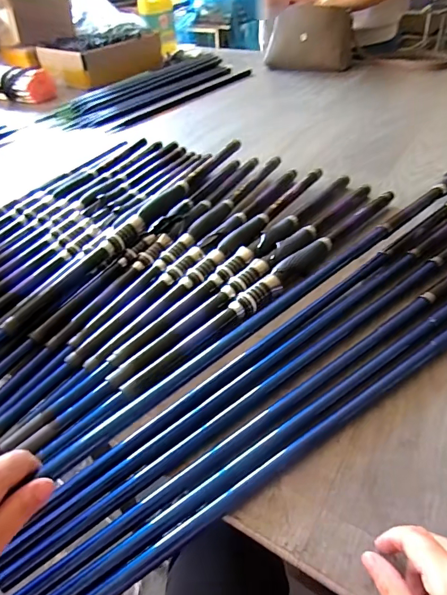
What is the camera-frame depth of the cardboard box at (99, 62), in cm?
146.5
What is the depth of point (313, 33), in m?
1.25
